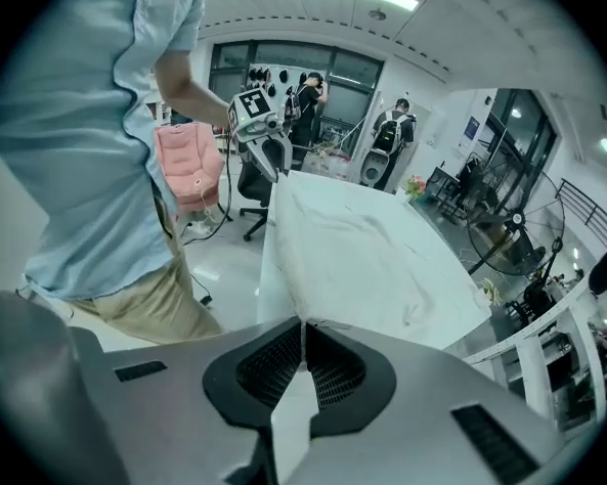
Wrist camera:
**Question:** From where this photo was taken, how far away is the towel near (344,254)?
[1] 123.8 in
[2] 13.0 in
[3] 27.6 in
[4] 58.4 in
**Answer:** 2

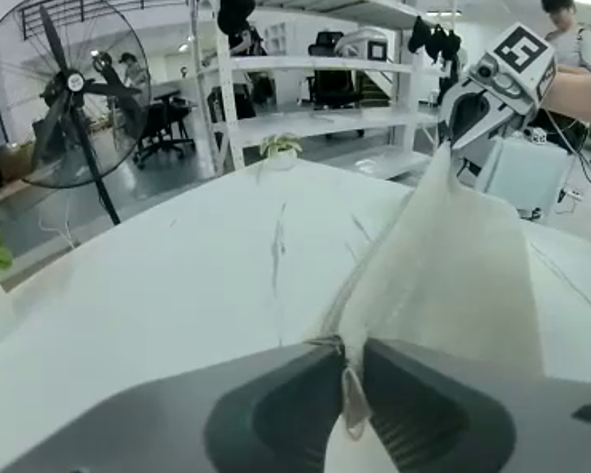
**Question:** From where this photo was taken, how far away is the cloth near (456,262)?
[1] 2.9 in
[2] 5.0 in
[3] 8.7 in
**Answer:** 3

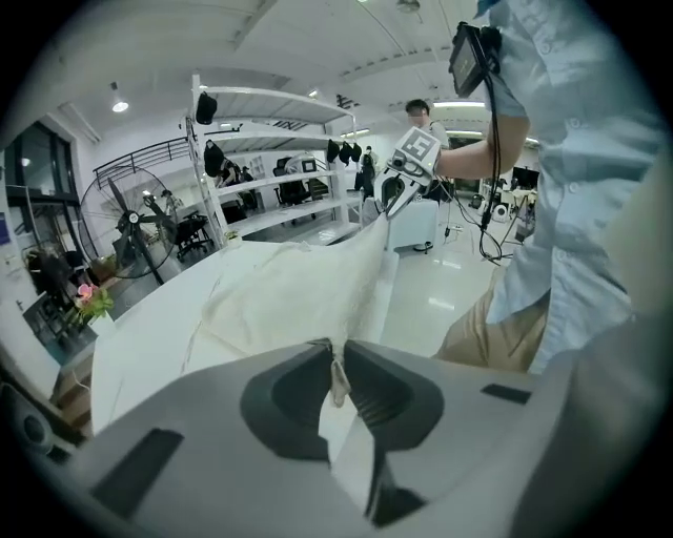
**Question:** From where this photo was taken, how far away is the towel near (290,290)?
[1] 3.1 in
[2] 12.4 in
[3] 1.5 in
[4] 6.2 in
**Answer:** 2

